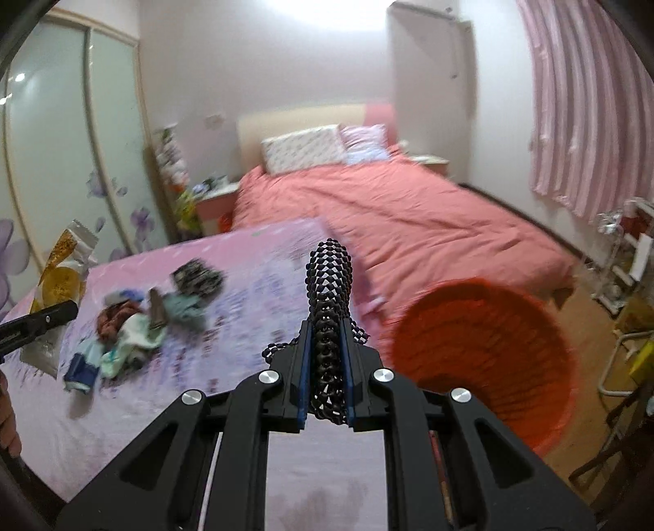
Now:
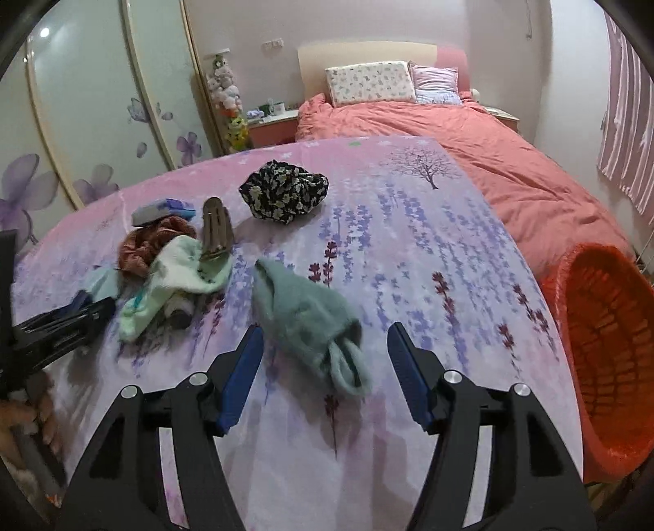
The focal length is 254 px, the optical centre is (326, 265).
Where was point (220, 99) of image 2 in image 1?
[168, 175]
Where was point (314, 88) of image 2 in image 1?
[253, 159]
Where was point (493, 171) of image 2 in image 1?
[410, 223]
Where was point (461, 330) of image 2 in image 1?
hidden
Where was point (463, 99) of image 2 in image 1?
[391, 153]
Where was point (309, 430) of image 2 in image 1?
hidden
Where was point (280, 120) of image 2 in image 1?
[221, 194]
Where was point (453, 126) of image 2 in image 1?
[378, 183]
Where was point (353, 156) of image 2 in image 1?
[250, 247]
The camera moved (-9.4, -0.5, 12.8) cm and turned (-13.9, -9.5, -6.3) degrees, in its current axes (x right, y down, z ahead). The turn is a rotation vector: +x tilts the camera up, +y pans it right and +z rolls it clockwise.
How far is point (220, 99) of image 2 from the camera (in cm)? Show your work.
Match in image 1: (168, 175)
Lens distortion: too large to triangulate
Depth by eye: about 160.4 cm
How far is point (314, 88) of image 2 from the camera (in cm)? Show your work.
Match in image 1: (253, 159)
Lens distortion: too large to triangulate
Depth by eye: about 167.3 cm
